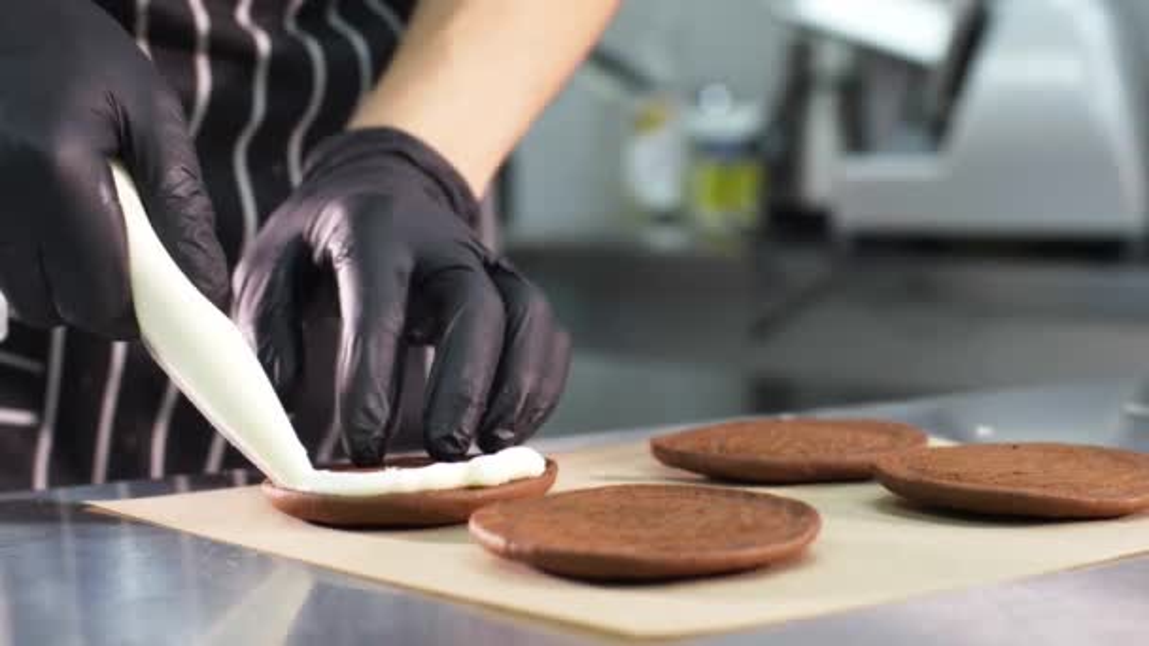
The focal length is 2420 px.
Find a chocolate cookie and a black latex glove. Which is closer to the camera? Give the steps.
Chocolate cookie: at (647, 531), depth ≈ 71.4 cm
Black latex glove: at (401, 299), depth ≈ 87.5 cm
Depths: 71.4 < 87.5
Closer to the camera: chocolate cookie
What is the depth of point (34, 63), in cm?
82.7
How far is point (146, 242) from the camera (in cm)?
81.3
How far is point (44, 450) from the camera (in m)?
1.033
